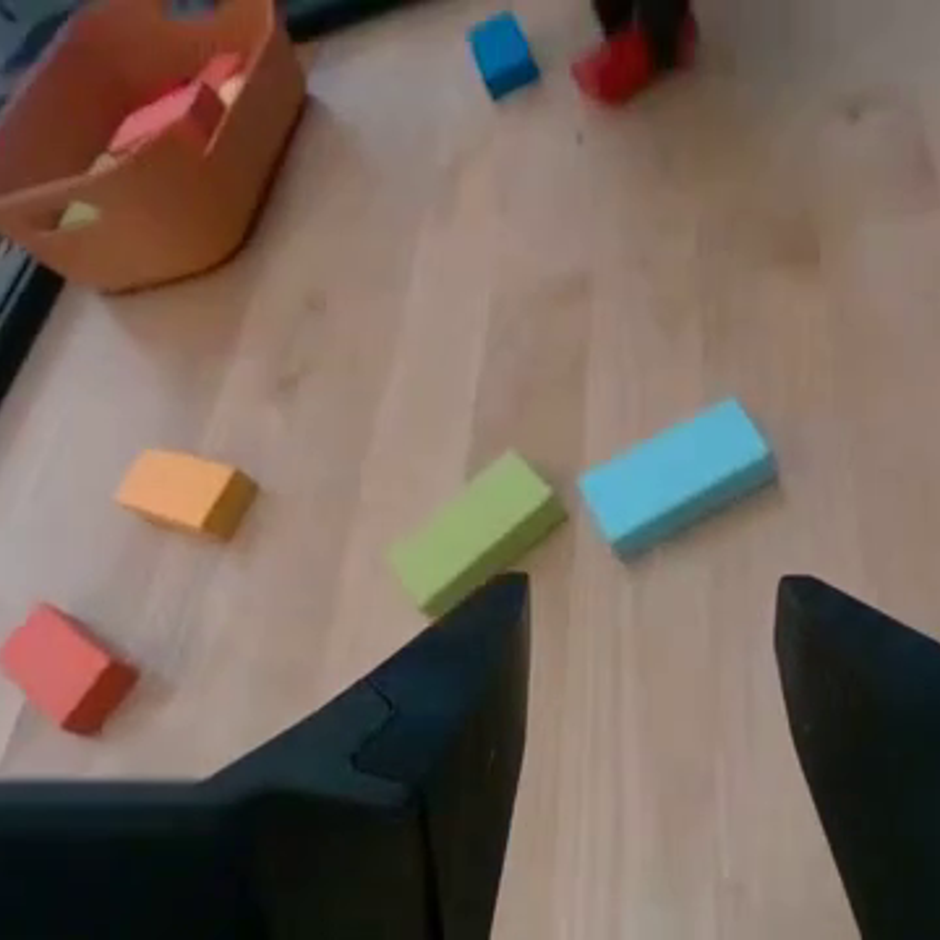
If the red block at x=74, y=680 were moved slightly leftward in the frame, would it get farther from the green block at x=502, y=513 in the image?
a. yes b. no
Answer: a.
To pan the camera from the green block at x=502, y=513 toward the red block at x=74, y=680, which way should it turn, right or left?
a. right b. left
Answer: b.
